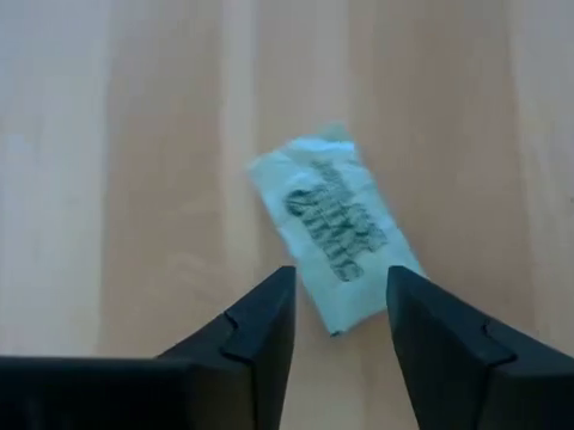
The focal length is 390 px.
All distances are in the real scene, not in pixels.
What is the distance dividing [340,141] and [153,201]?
0.226 feet

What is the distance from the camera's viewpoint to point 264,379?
0.068 meters

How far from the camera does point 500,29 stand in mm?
118

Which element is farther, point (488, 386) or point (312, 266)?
point (312, 266)

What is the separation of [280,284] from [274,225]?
0.126ft

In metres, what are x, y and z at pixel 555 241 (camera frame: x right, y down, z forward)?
(0.076, 0.008, 0.107)

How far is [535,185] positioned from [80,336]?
0.158 m

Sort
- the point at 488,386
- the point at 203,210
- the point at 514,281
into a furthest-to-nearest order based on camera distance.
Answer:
the point at 203,210, the point at 514,281, the point at 488,386

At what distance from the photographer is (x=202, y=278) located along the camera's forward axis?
131 mm

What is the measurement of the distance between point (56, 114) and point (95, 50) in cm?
2.9

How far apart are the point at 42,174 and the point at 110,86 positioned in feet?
0.144

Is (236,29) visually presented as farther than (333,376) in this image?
Yes

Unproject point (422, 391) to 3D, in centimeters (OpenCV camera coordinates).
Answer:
(2.8, 3.7, 7.9)

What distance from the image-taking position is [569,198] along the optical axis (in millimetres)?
107

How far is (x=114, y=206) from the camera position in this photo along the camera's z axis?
14.3cm

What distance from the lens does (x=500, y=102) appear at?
4.54 inches

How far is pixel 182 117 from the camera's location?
14.1 cm

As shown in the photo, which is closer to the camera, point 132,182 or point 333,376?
point 333,376

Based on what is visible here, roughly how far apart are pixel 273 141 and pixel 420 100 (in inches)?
1.92

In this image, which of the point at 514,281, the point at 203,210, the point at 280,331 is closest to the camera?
the point at 280,331

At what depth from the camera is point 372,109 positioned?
4.89 inches

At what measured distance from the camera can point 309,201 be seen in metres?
0.124

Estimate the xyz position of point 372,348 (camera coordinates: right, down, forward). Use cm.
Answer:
(2.6, 4.0, 11.5)
